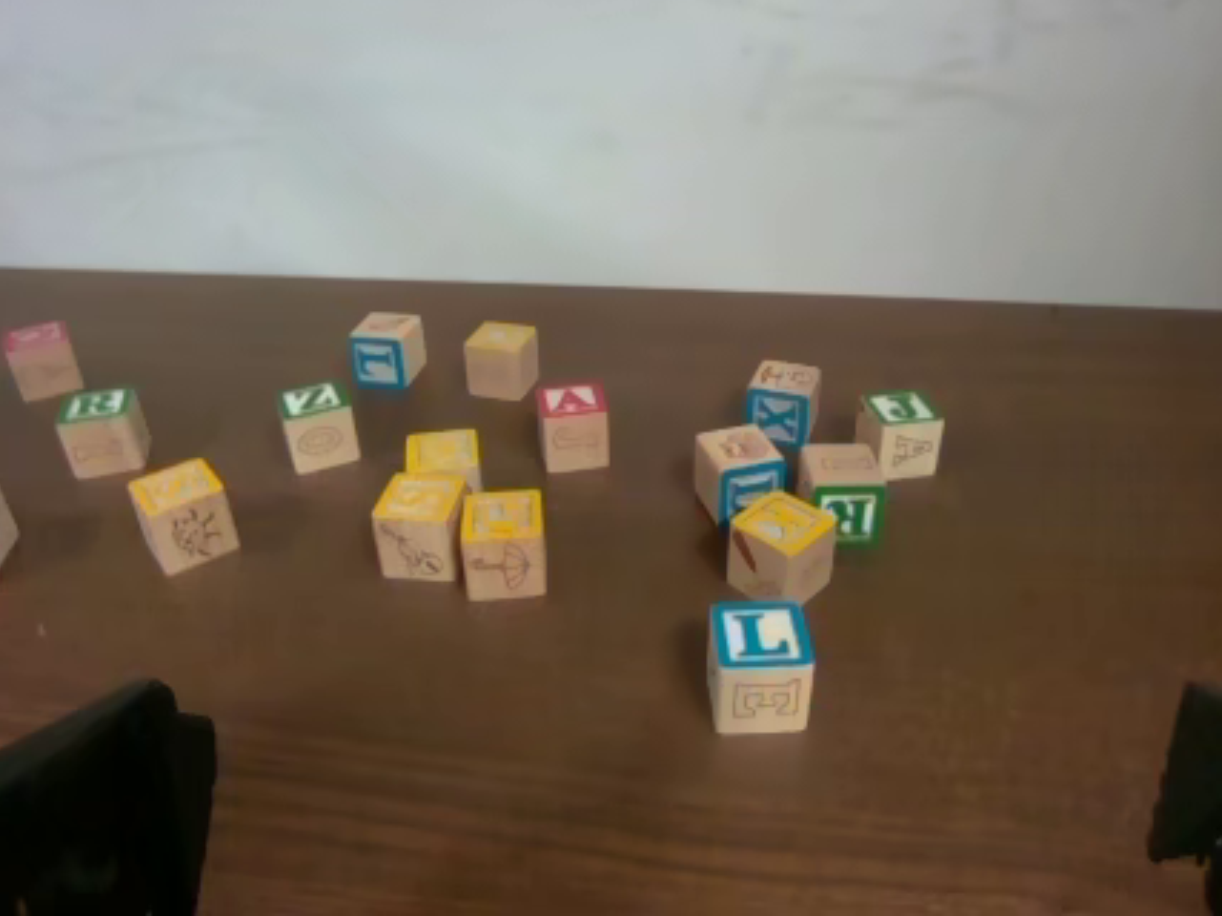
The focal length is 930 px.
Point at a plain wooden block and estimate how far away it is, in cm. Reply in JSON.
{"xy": [416, 510], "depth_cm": 36.5}
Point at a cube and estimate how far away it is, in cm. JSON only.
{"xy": [181, 502], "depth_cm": 37.1}
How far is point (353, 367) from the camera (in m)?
0.54
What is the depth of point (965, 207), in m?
0.58
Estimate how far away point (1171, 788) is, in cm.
8.6
